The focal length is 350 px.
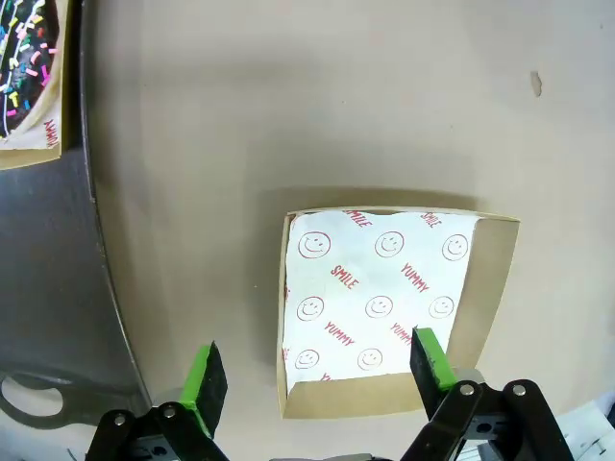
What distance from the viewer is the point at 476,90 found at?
0.172 metres

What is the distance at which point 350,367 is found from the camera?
0.238 metres

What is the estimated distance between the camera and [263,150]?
17.8 cm

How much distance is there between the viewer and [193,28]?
0.494 feet

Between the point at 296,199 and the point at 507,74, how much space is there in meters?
0.149

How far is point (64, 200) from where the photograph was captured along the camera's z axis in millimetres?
174

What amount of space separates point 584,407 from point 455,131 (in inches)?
17.42

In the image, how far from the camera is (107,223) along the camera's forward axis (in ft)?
0.605

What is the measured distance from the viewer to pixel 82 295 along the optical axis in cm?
19.8

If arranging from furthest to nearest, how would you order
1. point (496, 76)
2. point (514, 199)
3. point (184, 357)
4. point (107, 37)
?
1. point (184, 357)
2. point (514, 199)
3. point (496, 76)
4. point (107, 37)

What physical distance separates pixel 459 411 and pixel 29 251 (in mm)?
257

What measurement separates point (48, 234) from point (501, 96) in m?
0.294

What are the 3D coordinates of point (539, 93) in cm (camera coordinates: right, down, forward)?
(14.8, -9.0, 17.4)

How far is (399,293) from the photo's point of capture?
0.217 m

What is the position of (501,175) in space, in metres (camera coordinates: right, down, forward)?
(0.122, -0.038, 0.192)

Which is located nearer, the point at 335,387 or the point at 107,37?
the point at 107,37

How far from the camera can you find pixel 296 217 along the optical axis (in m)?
0.177

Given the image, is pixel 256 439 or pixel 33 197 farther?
pixel 256 439

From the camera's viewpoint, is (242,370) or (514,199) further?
(242,370)

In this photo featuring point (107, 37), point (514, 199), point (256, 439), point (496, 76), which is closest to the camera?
point (107, 37)

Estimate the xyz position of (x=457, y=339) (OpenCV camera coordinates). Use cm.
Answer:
(11.1, 7.7, 23.2)

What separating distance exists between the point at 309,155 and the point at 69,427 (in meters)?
0.346

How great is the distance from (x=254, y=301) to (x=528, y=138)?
20.3 cm
